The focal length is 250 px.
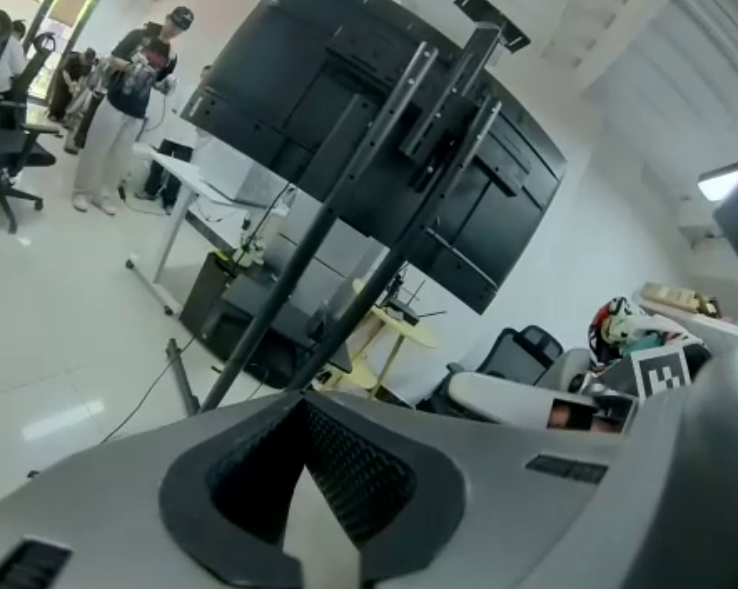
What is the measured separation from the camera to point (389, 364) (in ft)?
5.479

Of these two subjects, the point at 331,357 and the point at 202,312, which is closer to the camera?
the point at 331,357

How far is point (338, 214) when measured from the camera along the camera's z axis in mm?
572

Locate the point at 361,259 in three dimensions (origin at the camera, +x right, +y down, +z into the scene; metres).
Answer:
(-0.042, -0.212, 1.531)

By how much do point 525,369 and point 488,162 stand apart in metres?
1.551

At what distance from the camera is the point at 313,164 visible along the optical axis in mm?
603

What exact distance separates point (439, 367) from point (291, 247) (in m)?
1.408

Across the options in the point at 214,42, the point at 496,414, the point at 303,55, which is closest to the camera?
the point at 496,414

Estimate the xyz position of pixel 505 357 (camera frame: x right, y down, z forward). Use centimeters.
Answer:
(96.4, 45.4, 175.7)

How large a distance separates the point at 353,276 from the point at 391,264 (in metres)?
0.961

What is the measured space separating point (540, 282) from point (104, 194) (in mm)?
3544

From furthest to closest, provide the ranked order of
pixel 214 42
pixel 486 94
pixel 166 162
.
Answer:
pixel 214 42 → pixel 166 162 → pixel 486 94

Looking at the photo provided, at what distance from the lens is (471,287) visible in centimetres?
86.9

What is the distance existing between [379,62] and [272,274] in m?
1.184

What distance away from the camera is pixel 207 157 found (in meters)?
0.971

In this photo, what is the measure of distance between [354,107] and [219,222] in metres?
2.161

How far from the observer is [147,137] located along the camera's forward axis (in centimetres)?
192.6

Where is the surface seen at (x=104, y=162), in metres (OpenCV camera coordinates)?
(-1.957, -0.972, 1.065)

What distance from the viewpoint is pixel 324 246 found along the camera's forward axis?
146.7 cm

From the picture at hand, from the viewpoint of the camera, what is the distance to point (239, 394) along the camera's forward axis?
1.154 meters

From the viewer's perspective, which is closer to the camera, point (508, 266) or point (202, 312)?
point (508, 266)

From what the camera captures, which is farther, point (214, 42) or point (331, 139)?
point (214, 42)

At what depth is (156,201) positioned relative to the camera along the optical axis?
2006 mm
